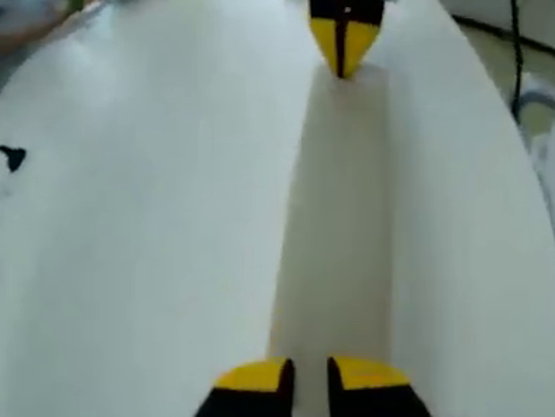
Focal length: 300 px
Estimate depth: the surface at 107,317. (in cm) about 17.1 centimeters
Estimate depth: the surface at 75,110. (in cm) about 31.4 centimeters
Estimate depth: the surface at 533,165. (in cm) about 17.8 centimeters
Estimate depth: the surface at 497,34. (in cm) about 158.4 centimeters
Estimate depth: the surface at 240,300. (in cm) about 16.5 centimeters
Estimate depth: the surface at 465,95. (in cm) about 22.5 centimeters
